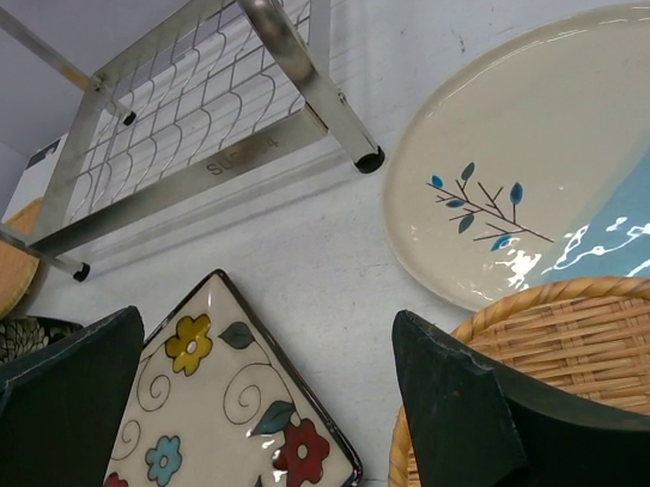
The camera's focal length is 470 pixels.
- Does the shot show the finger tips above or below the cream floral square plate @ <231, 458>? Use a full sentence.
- The finger tips appear above the cream floral square plate @ <231, 458> in the shot.
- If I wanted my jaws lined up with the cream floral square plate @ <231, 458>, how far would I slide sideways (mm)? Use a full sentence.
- To line the gripper up with the cream floral square plate @ <231, 458>, it needs to move 30 millimeters left.
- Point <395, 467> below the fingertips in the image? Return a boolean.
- True.
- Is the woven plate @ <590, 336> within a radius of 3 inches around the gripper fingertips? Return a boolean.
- False
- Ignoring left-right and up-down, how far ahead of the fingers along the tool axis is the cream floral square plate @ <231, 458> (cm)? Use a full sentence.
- Along the tool axis, the cream floral square plate @ <231, 458> sits beyond the tool tip by 1.4 centimeters.
